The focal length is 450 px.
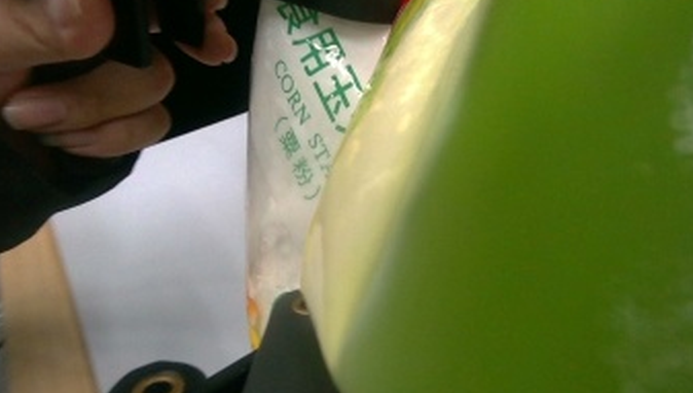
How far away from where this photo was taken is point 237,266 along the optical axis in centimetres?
37.2

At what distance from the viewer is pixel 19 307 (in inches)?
14.19

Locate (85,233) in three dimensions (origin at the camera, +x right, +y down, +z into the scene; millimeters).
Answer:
(-248, 35, 422)

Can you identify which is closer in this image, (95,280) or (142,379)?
(142,379)

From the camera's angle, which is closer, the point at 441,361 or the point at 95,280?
the point at 441,361

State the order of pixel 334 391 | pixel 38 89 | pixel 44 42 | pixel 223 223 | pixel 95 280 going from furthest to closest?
pixel 223 223 > pixel 95 280 > pixel 38 89 > pixel 44 42 > pixel 334 391

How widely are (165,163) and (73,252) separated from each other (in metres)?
0.147

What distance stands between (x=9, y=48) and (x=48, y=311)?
306 millimetres

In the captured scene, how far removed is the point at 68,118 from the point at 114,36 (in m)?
0.041

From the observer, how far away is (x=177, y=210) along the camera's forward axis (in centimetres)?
44.0

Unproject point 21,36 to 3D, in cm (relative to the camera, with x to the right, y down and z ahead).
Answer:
(-8.5, -4.2, 11.8)

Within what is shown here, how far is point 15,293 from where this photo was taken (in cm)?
37.4

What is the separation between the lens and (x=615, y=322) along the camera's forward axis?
0.147ft

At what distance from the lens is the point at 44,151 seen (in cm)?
15.9

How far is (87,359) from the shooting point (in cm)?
31.4

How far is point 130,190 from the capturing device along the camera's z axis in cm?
47.4

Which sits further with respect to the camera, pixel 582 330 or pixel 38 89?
pixel 38 89

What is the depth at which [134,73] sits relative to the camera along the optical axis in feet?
0.504

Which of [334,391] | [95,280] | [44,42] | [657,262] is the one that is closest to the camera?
[657,262]

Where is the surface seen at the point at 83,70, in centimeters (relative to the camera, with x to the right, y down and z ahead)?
(-8.7, -4.1, 14.9)

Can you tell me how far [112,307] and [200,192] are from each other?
151 millimetres

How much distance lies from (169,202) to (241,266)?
132mm

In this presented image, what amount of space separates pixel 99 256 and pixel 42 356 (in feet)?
0.324
